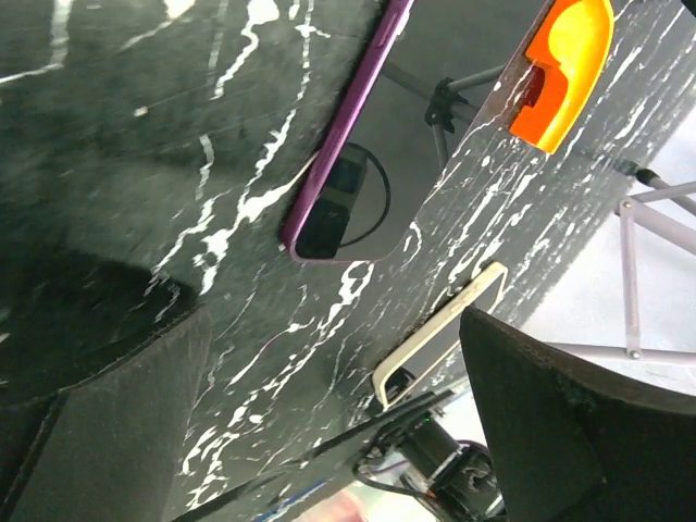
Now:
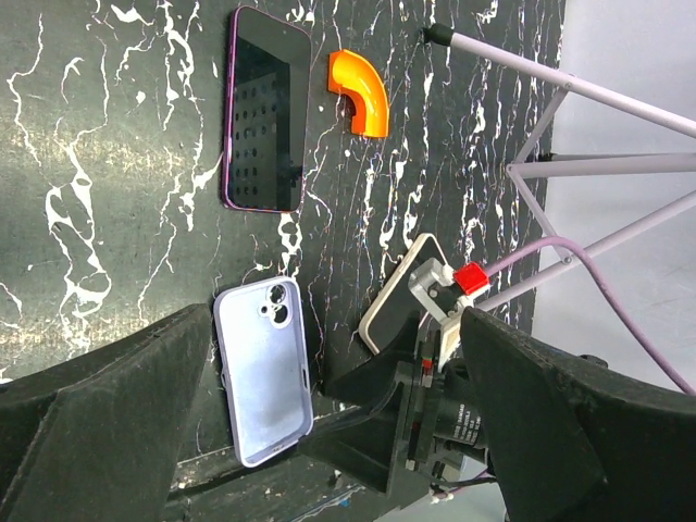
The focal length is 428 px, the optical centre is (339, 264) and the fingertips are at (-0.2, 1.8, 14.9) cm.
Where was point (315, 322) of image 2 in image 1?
[332, 374]
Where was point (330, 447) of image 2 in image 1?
out of view
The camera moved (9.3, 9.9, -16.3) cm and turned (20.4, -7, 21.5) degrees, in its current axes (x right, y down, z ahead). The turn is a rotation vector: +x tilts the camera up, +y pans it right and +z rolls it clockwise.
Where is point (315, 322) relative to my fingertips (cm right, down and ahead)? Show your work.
Match in image 1: (332, 374)
Lens distortion: small
Corrected for the turn = (332, 374) rotated by (-20.4, 7, -21.5) degrees = (468, 543)
Shift in y = 543 - 322 = 221 px
Pixels from centre = 543 - 264 = 279 px
Depth = (focal length * move down - pixels from centre * move ahead) / shift = (428 * 9.9 - 279 * (-16.3)) / 221 = (4237.2 - (-4547.7)) / 221 = 8784.9 / 221 = 39.8 cm
Right of the camera = (x - centre x) * depth / focal length = (315 - 339) * 39.8 / 428 = -2.2 cm
Down from the camera = (y - centre y) * depth / focal length = (322 - 264) * 39.8 / 428 = 5.4 cm
From the fingertips = (right, down, depth) - fingertips = (-2.2, 5.4, 39.8) - (-0.2, 1.8, 14.9) = (-2.0, 3.6, 24.9) cm
Between the fingers? no
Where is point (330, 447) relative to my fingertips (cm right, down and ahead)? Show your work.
Match in image 1: out of view, so can't triangulate
Estimated depth: about 32.5 cm
Right of the camera: about -0.8 cm
Down from the camera: about 14.0 cm
From the fingertips = (right, down, depth) - fingertips = (-0.8, 14.0, 32.5) - (-0.2, 1.8, 14.9) = (-0.6, 12.2, 17.6) cm
Between the fingers? no
